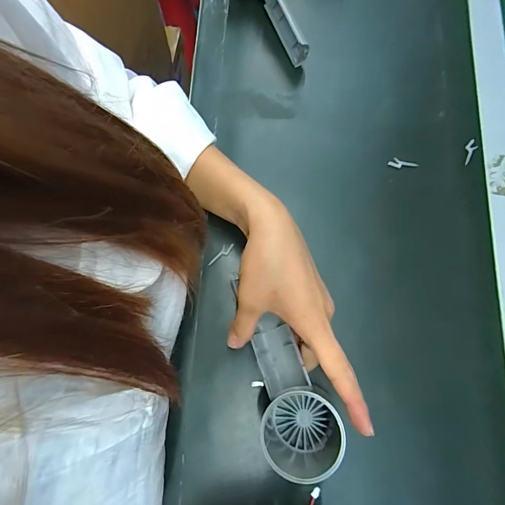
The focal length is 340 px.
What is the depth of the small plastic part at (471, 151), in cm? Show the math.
Opposite edges: (474, 138), (464, 165)
Physical span ≈ 2.8 cm
Apparent span = √((474 - 464)² + (165 - 138)²) = 29 px
Distance from the camera = focal length · physical span / apparent span = 340 · 2.8 / 29 = 32.8 cm
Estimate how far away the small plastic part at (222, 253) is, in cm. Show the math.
Opposite edges: (207, 265), (233, 243)
Physical span ≈ 3.1 cm
Apparent span = √((233 - 207)² + (265 - 243)²) = 34 px
Distance from the camera = focal length · physical span / apparent span = 340 · 3.1 / 34 = 31.0 cm
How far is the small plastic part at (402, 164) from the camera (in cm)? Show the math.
Opposite edges: (387, 164), (418, 164)
Physical span ≈ 3.1 cm
Apparent span = 418 - 387 = 31 px
Distance from the camera = focal length · physical span / apparent span = 340 · 3.1 / 31 = 34.0 cm
